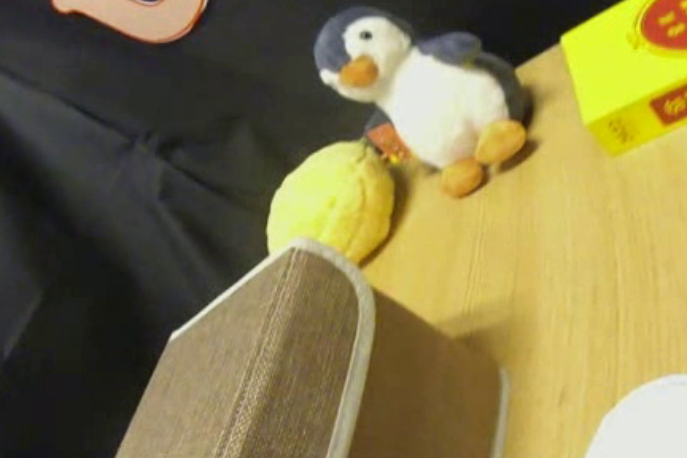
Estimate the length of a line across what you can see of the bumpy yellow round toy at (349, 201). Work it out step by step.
Physical size: about 12.6 cm
Endpoints: (277, 192), (391, 207)
Apparent size = sqrt((391 - 277)^2 + (207 - 192)^2) = 115 px
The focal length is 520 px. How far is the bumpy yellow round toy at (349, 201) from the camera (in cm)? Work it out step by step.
Distance = focal length * physical size / apparent size = 520 * 12.6 / 115 = 57.0 cm
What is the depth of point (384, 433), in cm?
23.7
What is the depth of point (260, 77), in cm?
84.5
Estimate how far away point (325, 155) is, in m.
0.58
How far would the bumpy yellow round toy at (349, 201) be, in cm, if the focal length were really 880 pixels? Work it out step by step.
Distance = focal length * physical size / apparent size = 880 * 12.6 / 115 = 96.4 cm
